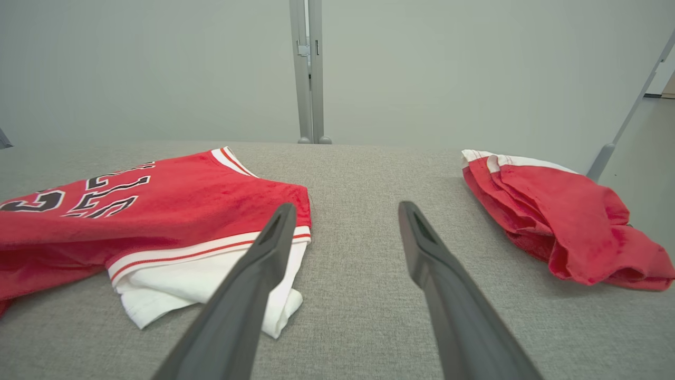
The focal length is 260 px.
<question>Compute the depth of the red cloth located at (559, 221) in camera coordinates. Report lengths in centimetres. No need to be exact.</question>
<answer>21</answer>
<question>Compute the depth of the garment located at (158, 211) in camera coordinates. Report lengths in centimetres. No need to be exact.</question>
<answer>21</answer>
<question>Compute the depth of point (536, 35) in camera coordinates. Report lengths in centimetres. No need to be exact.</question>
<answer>59</answer>
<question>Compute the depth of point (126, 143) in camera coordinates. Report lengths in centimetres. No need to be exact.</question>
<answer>44</answer>
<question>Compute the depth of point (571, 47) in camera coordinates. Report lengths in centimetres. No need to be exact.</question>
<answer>60</answer>
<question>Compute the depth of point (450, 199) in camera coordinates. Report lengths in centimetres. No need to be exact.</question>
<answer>30</answer>
